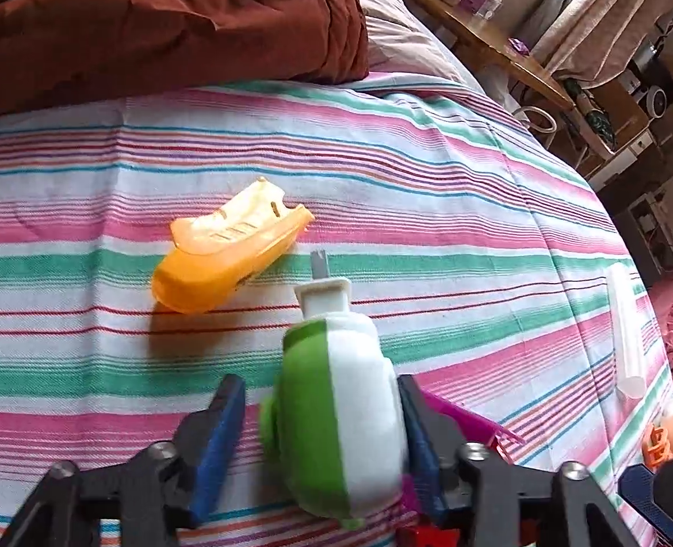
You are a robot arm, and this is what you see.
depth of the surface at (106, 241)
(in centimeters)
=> Relative to the camera, the surface at (106, 241) sits at a depth of 12.2 cm.
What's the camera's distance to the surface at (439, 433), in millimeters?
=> The range from the camera to the surface at (439, 433) is 87 mm.
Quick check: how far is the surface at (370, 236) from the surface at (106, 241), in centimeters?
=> A straight line from the surface at (370, 236) to the surface at (106, 241) would be 12.8 cm long.
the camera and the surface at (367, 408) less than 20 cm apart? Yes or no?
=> yes
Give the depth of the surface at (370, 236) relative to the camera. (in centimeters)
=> The surface at (370, 236) is at a depth of 18.6 cm.
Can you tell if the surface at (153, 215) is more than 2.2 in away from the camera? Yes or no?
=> yes
